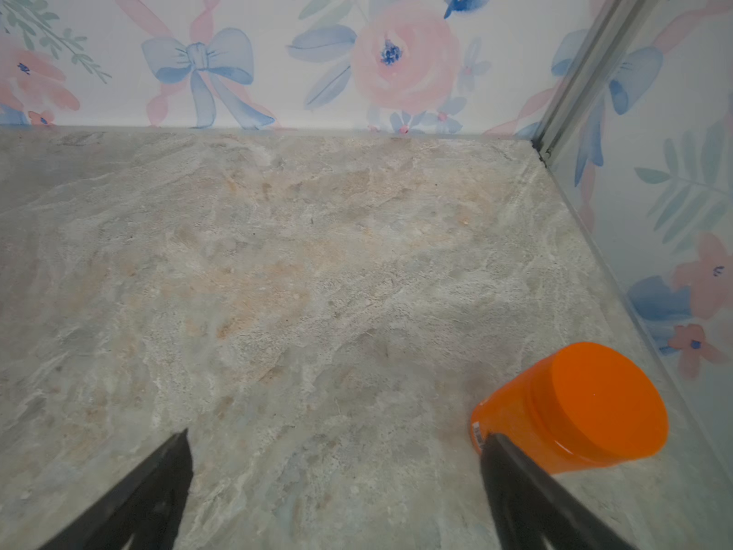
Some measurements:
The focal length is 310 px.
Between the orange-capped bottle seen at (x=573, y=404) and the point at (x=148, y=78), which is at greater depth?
the point at (x=148, y=78)

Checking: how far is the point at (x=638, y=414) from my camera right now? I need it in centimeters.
15.6 centimeters

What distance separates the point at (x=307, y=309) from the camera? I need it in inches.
11.3 inches

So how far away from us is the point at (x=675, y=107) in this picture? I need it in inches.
13.7 inches

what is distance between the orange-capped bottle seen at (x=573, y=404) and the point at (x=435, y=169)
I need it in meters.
0.323 meters

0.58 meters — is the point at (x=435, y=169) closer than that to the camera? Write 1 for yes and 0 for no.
1

